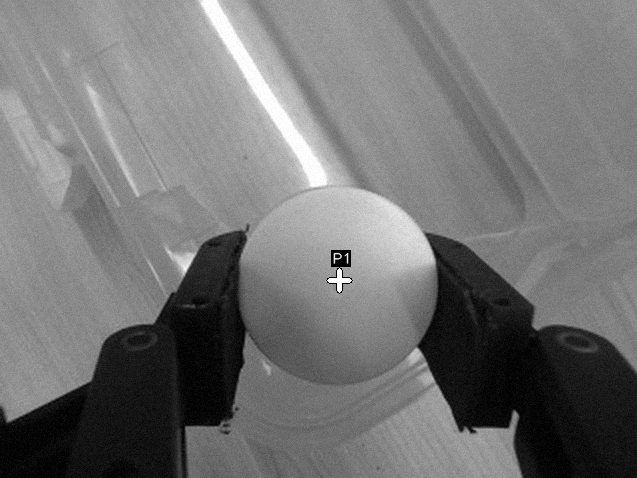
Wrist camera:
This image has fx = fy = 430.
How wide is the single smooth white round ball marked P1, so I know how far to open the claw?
4.0 centimeters
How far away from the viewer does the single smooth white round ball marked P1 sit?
8.5 centimeters
